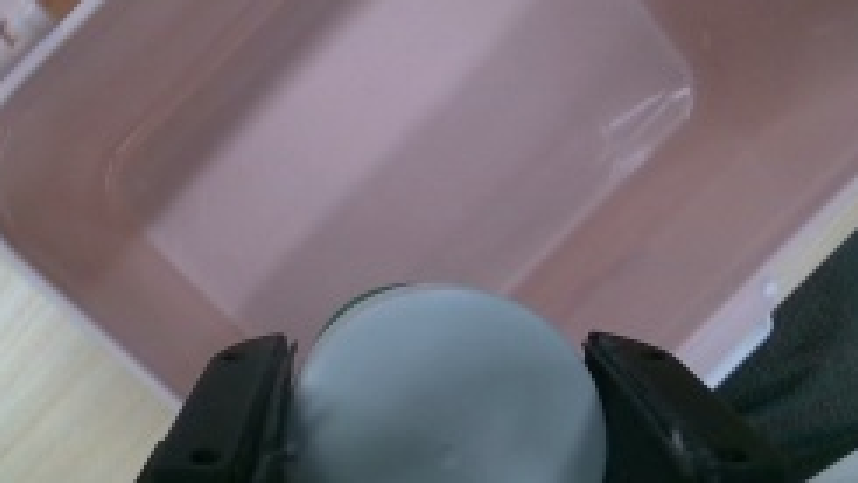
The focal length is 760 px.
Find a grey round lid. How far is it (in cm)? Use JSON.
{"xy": [443, 421], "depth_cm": 9.3}
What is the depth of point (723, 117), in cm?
28.9
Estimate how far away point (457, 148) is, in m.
0.300
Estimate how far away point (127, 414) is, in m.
0.305
